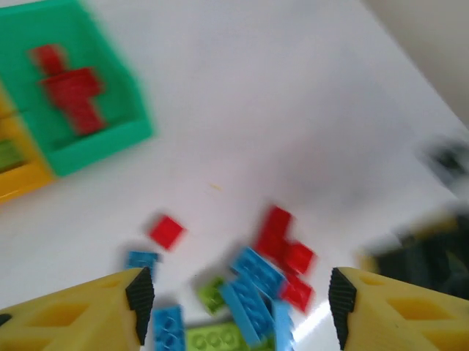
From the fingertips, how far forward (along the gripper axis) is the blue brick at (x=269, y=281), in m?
About 0.19 meters

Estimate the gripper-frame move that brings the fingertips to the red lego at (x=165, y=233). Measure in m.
Left: 0.08 meters; down: 0.13 meters; forward: 0.20 meters

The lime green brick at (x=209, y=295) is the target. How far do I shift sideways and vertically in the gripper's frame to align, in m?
Left: 0.03 meters; down: 0.19 meters

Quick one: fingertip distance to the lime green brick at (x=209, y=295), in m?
About 0.25 meters

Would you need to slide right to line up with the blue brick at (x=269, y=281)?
Yes

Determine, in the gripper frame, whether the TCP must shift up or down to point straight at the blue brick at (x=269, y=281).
Down

